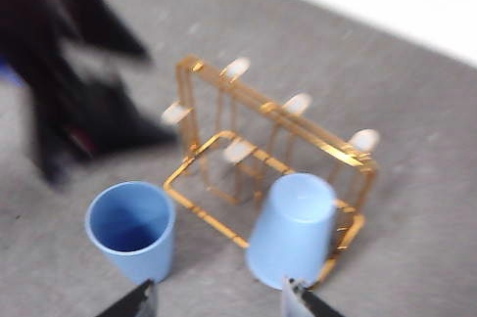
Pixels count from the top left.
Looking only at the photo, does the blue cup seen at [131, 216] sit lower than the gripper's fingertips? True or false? False.
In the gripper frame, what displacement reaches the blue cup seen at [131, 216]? The gripper should go 104 millimetres left, 115 millimetres down and 333 millimetres forward.
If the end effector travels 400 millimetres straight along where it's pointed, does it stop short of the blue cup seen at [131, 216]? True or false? False
